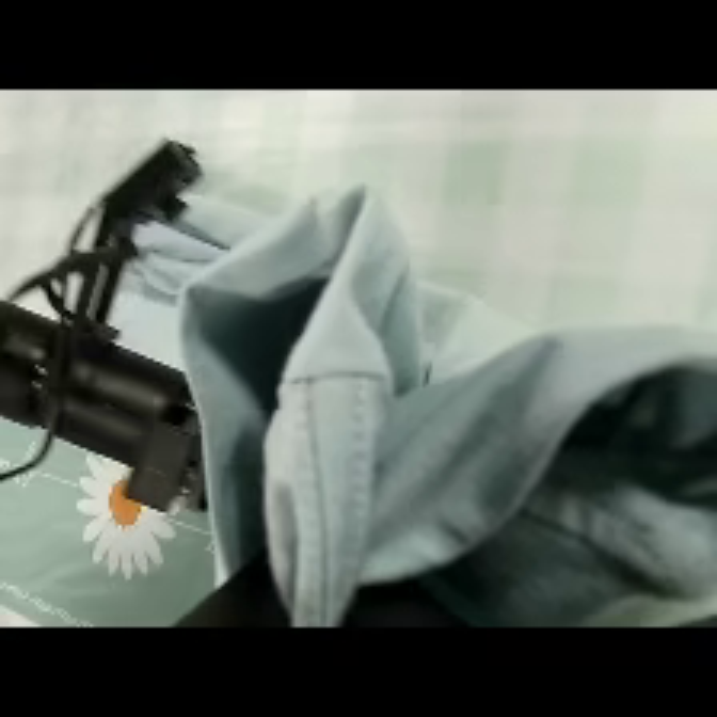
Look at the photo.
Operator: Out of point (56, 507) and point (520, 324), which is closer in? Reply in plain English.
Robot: Point (520, 324) is closer.
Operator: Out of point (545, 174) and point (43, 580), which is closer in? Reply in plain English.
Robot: Point (545, 174) is closer.
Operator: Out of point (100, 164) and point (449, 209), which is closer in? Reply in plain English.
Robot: Point (449, 209) is closer.
